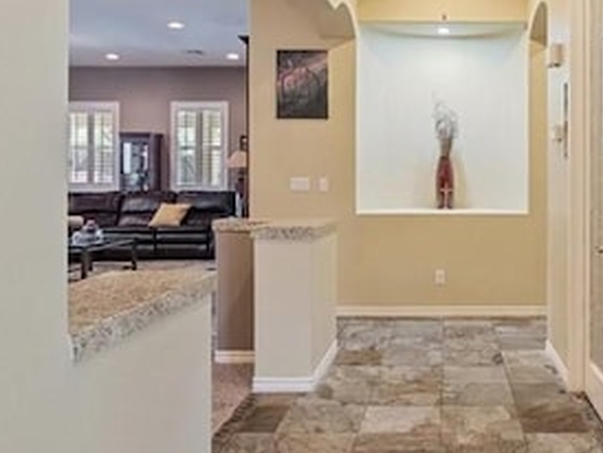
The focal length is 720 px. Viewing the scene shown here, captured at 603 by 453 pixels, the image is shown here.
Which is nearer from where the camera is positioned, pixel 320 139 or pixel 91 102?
pixel 320 139

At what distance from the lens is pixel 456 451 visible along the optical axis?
3171 millimetres

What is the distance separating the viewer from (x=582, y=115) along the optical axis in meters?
3.65

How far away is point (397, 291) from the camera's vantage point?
613cm

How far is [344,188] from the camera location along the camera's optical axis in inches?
230

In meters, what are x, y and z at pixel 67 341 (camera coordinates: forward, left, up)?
(1.53, 0.43, -0.22)

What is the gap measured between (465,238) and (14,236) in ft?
16.5

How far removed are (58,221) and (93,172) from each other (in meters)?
11.2

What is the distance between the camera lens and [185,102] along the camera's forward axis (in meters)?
12.0

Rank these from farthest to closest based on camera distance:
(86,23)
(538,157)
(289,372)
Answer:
(86,23)
(538,157)
(289,372)

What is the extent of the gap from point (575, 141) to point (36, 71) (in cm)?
309

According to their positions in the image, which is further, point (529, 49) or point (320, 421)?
point (529, 49)

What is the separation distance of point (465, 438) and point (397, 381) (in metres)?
1.01

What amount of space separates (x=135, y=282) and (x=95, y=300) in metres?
0.29

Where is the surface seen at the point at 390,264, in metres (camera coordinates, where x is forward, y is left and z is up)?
(6.11, -0.78, -0.32)

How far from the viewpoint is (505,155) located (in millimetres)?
6463

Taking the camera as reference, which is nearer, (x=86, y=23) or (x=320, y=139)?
(x=320, y=139)

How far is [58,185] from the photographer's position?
1.52 metres

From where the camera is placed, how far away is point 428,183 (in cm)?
667

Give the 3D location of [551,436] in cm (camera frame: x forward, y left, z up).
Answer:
(327, -118, -99)

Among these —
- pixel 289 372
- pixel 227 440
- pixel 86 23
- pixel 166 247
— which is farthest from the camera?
pixel 166 247

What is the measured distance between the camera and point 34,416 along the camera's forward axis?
1.43 m

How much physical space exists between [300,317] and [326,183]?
1.81 meters
